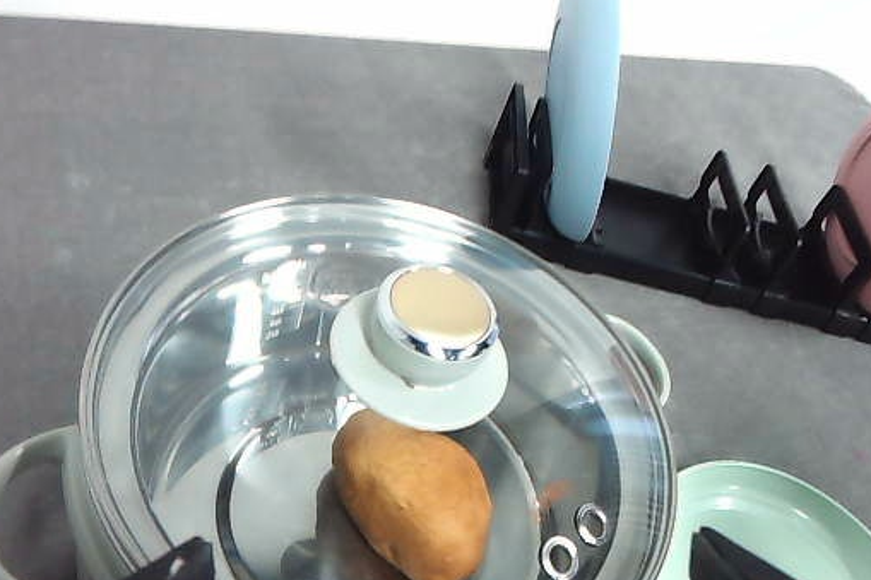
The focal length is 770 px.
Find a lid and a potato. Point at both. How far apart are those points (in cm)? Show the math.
Lid: pixel (214, 397), depth ≈ 37.2 cm
Potato: pixel (413, 488), depth ≈ 34.6 cm
Offset across the image ≈ 10.4 cm
Depth offset = 37.2 - 34.6 = 2.6 cm
Total distance = √(offset across the image² + depth offset²) = √(10.4² + 2.6²) = 10.7 cm
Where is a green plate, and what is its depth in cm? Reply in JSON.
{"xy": [758, 505], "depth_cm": 53.5}
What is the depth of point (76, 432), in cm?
28.4
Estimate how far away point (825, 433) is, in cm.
60.9
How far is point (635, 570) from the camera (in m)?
0.308
